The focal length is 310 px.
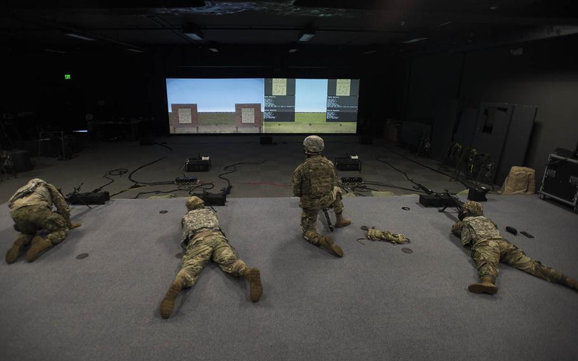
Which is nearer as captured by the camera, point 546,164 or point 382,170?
point 546,164

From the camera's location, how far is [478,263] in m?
2.96

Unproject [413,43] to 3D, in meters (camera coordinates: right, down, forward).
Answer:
(3.75, -4.13, 9.24)

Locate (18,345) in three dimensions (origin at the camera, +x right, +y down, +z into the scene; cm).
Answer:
(-188, 114, 213)

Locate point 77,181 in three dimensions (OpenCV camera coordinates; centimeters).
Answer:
(-456, 2, 659)

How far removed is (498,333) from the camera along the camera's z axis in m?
2.29

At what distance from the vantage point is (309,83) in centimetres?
1166

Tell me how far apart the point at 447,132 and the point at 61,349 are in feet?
28.3

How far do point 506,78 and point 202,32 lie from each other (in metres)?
7.24

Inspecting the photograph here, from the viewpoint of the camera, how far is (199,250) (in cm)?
300

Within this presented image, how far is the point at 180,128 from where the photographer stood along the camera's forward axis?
11.8 meters

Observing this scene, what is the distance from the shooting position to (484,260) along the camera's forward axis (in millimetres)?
2926

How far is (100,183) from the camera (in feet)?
21.3

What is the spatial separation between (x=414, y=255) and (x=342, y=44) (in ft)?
29.9

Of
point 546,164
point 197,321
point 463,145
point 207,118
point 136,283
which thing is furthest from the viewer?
point 207,118

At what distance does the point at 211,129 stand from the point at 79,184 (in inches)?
235

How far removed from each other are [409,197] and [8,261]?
521cm

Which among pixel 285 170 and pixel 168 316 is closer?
pixel 168 316

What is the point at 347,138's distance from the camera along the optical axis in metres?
11.7

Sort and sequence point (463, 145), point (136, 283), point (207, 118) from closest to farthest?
1. point (136, 283)
2. point (463, 145)
3. point (207, 118)

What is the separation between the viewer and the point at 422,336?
7.38 feet

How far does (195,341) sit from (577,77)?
6.76 m
